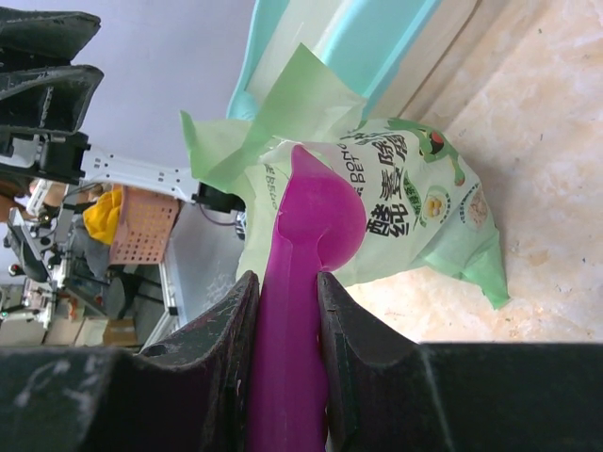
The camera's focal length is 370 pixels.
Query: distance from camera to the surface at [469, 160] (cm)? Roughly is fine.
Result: It's 44 cm away.
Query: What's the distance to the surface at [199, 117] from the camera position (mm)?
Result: Looks like 942 mm.
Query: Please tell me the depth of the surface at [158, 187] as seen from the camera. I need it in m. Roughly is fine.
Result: About 0.66 m from the camera.
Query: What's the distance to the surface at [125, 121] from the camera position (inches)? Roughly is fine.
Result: Close to 35 in.
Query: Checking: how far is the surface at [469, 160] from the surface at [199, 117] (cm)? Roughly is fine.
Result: My estimate is 71 cm.
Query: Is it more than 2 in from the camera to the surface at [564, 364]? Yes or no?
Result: No
